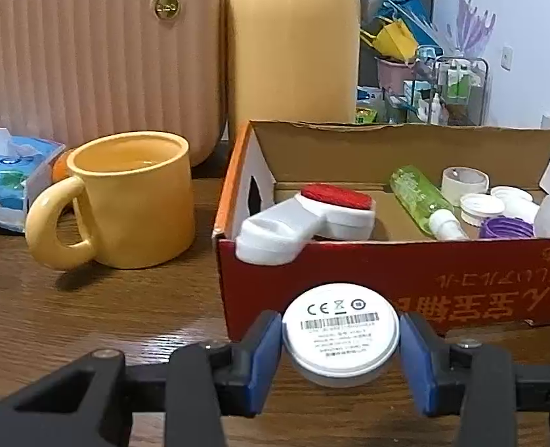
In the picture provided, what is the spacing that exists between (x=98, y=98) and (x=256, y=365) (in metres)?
0.426

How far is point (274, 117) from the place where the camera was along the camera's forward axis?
477mm

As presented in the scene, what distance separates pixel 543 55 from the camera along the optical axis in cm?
140.8

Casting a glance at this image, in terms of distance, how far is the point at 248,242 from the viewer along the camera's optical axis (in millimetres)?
199

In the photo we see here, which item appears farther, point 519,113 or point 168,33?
point 519,113

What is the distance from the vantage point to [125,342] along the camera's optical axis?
0.930 feet

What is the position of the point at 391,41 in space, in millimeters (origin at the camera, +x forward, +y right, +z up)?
(2467, 612, 986)

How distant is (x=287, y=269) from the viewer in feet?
0.829

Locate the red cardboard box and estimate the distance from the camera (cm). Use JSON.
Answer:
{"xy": [476, 284], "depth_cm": 25.8}

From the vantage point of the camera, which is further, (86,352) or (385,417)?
(86,352)

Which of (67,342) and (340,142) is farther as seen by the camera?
(340,142)

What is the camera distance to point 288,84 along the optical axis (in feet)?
1.518

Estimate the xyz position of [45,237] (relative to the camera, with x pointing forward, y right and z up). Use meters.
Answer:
(0.308, -0.157, -0.011)

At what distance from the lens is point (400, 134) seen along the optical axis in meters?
0.451

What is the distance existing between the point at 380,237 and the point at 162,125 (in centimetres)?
24.2

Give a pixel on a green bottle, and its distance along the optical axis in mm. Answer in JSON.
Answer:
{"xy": [417, 189], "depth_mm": 403}

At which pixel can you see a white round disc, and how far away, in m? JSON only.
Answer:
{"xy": [342, 335], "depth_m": 0.143}

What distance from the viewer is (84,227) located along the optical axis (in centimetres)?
34.8

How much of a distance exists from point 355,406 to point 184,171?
20.8 centimetres

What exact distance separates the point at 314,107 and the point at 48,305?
1.011 feet
